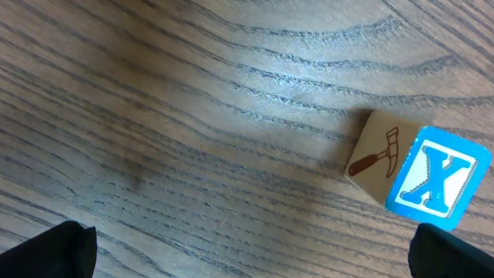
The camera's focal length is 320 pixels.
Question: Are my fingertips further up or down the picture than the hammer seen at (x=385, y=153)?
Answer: down

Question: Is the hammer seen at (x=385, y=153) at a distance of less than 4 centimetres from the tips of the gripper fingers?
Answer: nope

